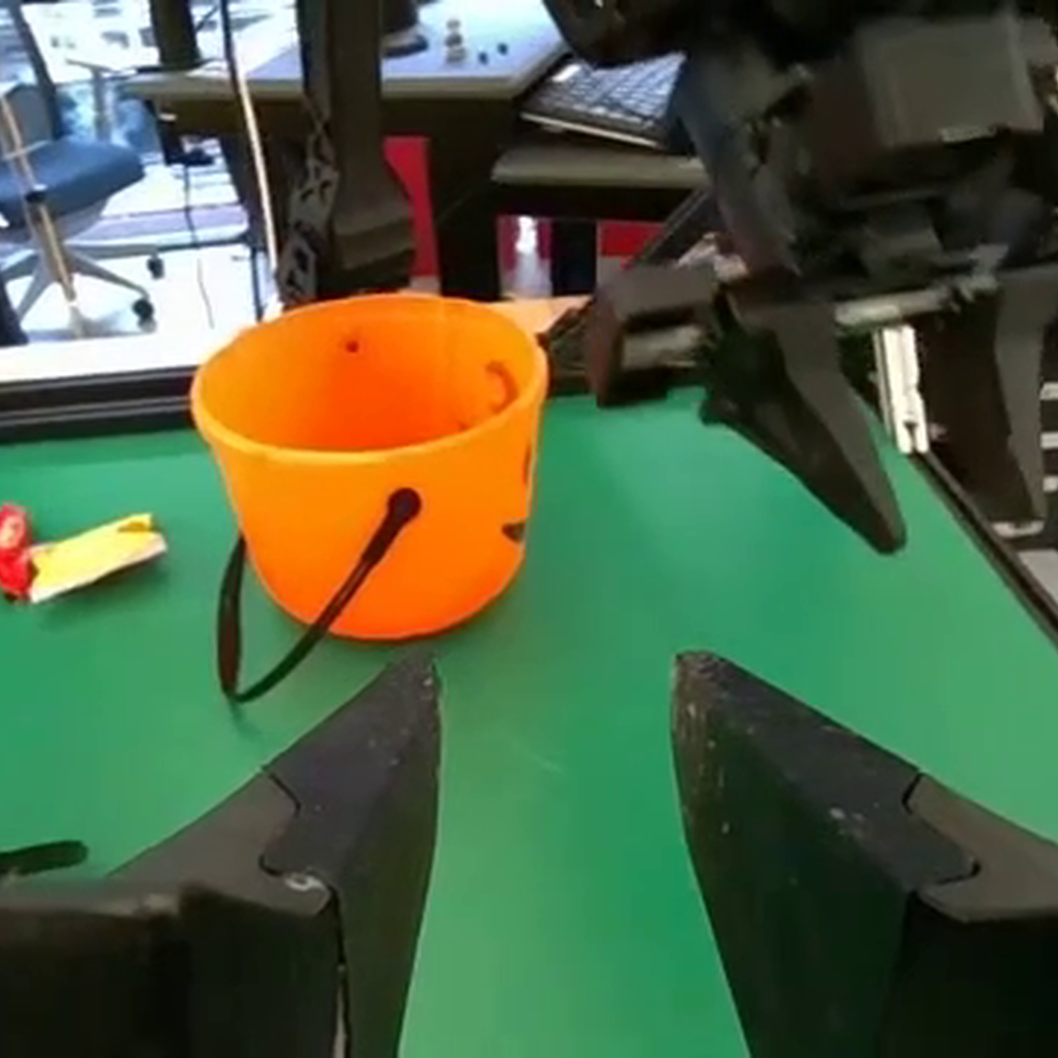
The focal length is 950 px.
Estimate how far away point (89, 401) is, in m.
0.743
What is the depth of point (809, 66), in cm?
30.6
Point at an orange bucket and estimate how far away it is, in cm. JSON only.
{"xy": [368, 398], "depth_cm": 57.1}
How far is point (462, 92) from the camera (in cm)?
95.0
